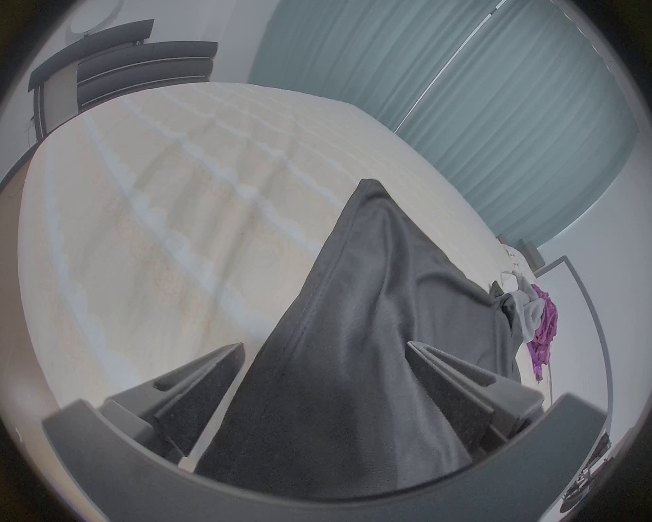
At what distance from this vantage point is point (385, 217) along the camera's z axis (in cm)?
20.5

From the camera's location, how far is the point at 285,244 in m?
0.133

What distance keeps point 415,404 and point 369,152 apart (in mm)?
453

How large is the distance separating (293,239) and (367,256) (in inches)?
2.63

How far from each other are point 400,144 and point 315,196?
2.785ft

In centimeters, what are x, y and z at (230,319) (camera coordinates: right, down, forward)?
(-5.4, 3.3, 9.0)

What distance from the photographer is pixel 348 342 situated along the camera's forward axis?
0.105 metres

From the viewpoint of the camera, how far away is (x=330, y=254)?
143 millimetres

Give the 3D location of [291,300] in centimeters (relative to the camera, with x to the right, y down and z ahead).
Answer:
(-2.2, 2.6, 11.4)

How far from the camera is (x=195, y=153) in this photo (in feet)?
0.452

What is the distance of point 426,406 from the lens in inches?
4.09

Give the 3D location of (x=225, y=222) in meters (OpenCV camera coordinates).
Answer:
(-0.074, -0.029, 0.119)

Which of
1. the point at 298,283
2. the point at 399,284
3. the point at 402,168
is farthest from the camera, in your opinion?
the point at 402,168

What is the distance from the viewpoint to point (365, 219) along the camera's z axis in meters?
0.190

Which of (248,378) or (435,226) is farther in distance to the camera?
(435,226)

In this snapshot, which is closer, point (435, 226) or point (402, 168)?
point (435, 226)

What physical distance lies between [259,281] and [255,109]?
13.34 inches

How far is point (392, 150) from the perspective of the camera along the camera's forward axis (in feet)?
1.701

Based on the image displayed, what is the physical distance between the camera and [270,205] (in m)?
0.146

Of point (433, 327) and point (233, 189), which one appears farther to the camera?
point (433, 327)

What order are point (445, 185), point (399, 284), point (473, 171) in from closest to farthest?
1. point (399, 284)
2. point (445, 185)
3. point (473, 171)

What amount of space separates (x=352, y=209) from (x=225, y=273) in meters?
0.147

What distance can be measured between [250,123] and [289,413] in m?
0.335
